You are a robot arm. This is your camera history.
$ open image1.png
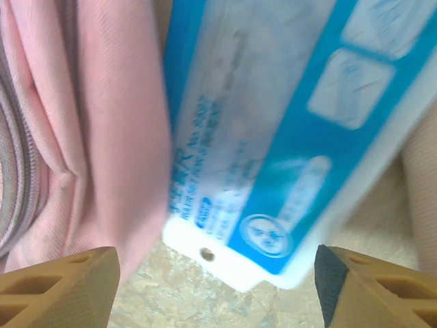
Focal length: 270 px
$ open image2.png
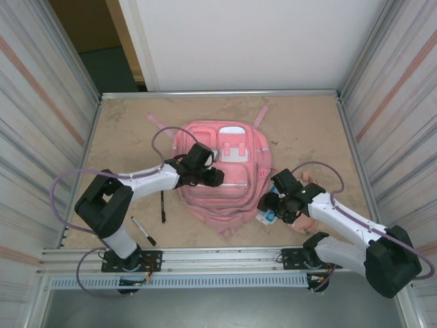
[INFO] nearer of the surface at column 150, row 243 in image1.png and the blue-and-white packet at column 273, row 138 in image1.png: The blue-and-white packet at column 273, row 138 in image1.png
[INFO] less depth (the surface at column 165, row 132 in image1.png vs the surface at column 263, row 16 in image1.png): The surface at column 263, row 16 in image1.png
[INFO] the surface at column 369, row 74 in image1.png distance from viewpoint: 3.2 inches
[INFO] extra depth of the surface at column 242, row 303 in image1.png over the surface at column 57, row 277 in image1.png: 2.6 inches
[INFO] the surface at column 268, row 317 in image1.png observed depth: 5.3 inches
